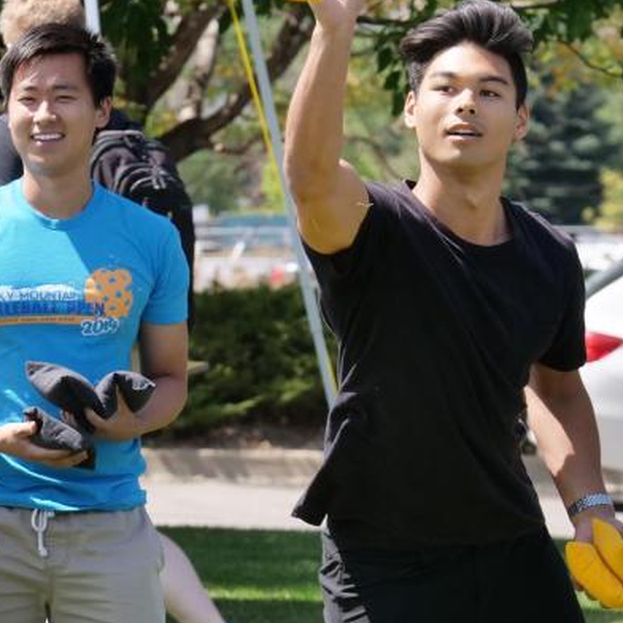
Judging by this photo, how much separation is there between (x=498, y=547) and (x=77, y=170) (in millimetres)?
1122

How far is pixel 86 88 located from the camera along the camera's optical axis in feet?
27.0

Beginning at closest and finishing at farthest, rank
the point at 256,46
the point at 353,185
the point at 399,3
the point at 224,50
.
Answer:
the point at 353,185 → the point at 256,46 → the point at 399,3 → the point at 224,50

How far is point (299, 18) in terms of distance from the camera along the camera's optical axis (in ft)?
83.1

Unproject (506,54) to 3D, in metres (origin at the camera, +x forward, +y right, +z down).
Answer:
(7.61, 0.34, -0.45)

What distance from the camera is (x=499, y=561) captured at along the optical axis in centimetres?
766

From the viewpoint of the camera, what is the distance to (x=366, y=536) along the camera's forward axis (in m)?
7.57

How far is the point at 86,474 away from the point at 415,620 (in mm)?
796

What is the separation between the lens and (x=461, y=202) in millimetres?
7575

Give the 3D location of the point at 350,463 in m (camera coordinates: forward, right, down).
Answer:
(7.51, 0.07, 0.26)

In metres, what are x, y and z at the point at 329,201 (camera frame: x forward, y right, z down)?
(6.94, 0.03, -0.18)

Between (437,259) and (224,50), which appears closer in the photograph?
(437,259)

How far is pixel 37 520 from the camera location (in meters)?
7.88

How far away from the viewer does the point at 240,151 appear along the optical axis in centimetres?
3493

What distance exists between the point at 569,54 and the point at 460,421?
1184 inches

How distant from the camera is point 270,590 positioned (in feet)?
59.9

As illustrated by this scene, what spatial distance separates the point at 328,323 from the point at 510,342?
372mm

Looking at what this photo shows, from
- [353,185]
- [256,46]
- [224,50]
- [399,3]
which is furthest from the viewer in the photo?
[224,50]

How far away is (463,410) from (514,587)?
16.4 inches

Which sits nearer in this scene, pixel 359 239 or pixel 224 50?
pixel 359 239

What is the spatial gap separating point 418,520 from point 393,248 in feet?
1.62

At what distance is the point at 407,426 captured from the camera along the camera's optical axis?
7417 millimetres

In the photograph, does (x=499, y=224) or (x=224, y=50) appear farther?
(x=224, y=50)
